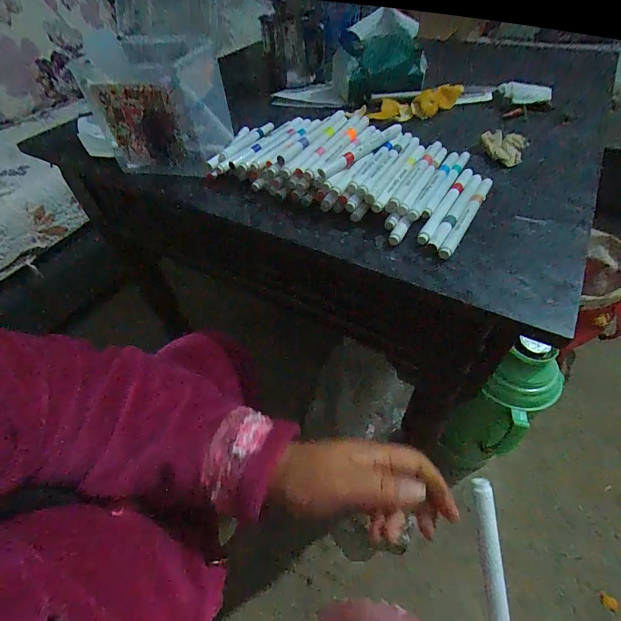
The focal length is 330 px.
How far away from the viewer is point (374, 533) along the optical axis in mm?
268

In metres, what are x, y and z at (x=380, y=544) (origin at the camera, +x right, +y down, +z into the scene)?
(0.056, 0.187, 0.266)

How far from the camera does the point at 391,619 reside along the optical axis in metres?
0.251

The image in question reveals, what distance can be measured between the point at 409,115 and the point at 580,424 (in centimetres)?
81.2

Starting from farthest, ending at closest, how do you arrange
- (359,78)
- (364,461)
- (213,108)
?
(359,78) > (213,108) > (364,461)

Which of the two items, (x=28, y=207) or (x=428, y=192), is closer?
(x=428, y=192)

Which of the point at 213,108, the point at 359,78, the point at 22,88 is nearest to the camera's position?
the point at 213,108

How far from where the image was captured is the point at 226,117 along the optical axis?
0.448 m

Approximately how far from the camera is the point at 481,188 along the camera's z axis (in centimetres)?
35.7

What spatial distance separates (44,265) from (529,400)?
44.14 inches

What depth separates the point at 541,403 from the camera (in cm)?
51.6

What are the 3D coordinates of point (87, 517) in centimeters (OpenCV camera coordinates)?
(-17.2, 15.9, 25.7)

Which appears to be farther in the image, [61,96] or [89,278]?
[61,96]

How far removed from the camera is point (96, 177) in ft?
1.712

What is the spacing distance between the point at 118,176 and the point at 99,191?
94 mm

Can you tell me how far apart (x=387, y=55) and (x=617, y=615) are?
3.323 ft

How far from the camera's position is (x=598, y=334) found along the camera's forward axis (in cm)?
74.8

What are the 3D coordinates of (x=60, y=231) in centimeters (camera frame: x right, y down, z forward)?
(-64.2, -20.3, 85.5)

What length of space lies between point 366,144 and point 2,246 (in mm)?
898

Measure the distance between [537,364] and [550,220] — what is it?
246mm

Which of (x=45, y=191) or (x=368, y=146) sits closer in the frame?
(x=368, y=146)

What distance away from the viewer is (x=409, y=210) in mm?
322

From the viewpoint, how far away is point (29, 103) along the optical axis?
3.677 ft
